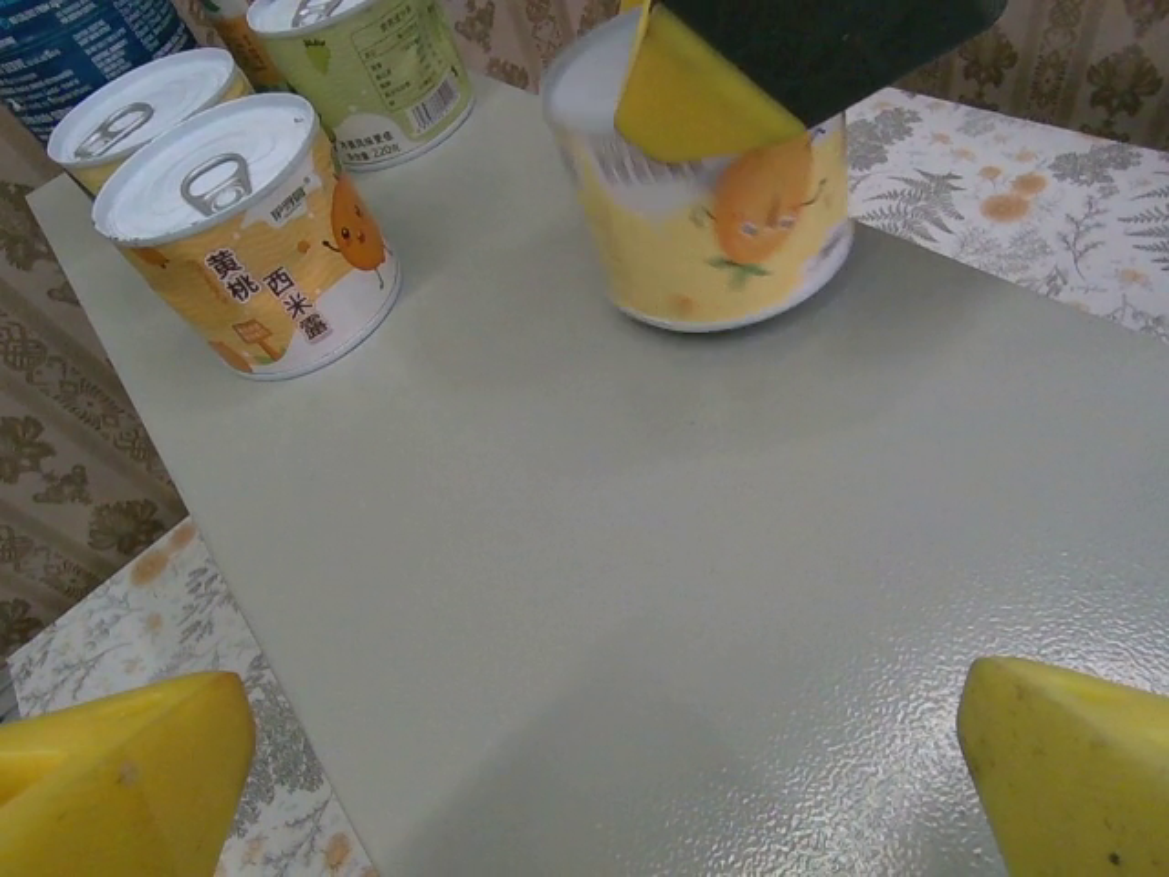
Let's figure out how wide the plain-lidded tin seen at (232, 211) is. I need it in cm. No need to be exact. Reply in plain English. The width across the plain-lidded tin seen at (232, 211) works out to 7 centimetres.
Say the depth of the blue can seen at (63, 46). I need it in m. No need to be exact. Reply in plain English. The range from the camera to the blue can seen at (63, 46) is 0.27 metres.
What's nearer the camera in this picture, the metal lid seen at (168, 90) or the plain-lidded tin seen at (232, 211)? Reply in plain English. Comparing how far the metal lid seen at (168, 90) and the plain-lidded tin seen at (232, 211) are from the camera, the nearer is the plain-lidded tin.
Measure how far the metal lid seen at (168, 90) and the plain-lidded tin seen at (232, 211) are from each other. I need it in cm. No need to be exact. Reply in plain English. Between the metal lid seen at (168, 90) and the plain-lidded tin seen at (232, 211), the distance is 11 centimetres.
